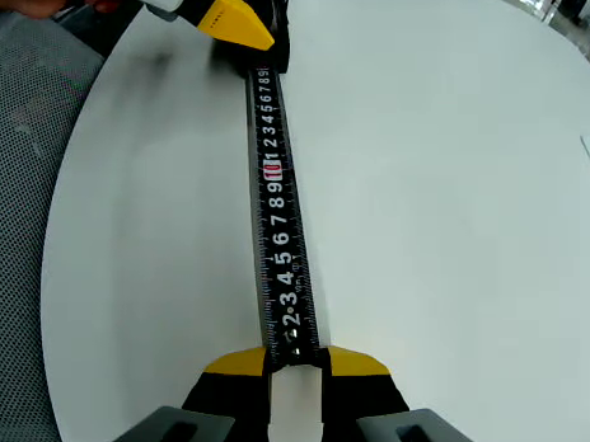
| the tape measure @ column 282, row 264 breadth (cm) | 2 |
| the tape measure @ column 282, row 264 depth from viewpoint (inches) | 5 |
